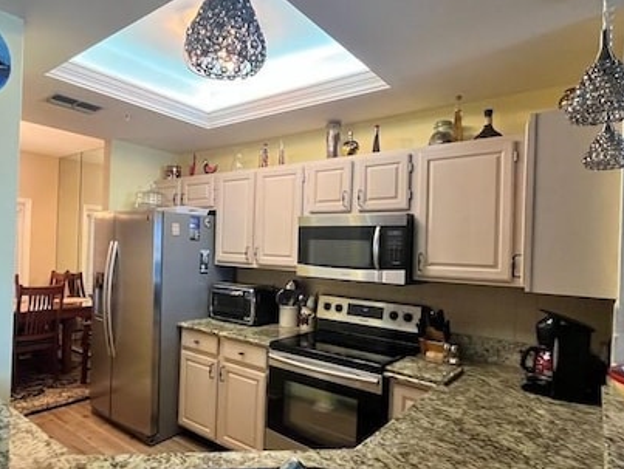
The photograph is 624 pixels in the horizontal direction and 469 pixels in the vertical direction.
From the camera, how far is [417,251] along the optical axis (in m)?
2.27

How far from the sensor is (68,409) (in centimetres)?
316

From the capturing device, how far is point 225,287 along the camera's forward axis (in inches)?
120

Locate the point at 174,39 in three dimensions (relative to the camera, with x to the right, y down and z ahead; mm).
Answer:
(-818, -1140, 2319)

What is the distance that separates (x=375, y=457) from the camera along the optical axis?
107 cm

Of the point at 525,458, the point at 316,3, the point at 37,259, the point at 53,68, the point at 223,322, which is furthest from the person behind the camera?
the point at 37,259

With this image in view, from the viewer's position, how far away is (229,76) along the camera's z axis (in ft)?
3.71

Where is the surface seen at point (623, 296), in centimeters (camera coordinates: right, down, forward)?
(113, 23, 155)

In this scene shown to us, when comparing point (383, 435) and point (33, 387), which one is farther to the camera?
point (33, 387)

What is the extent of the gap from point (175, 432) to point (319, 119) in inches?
99.1

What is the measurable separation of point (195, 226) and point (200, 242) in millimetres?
131

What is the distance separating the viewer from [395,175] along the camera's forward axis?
7.79 ft

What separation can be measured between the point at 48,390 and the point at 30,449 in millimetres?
3104

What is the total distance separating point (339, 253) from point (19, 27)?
76.0 inches

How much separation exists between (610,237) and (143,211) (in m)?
2.68

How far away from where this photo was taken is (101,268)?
306 cm

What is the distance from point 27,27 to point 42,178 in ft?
14.9

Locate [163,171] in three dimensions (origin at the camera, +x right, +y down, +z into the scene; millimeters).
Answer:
(-1456, -609, 3780)

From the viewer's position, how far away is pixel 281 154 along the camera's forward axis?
320 centimetres

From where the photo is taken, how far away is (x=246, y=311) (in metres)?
2.88

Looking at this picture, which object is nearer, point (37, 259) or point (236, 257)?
point (236, 257)

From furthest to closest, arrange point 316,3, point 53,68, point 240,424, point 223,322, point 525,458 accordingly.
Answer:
point 223,322 → point 240,424 → point 53,68 → point 316,3 → point 525,458
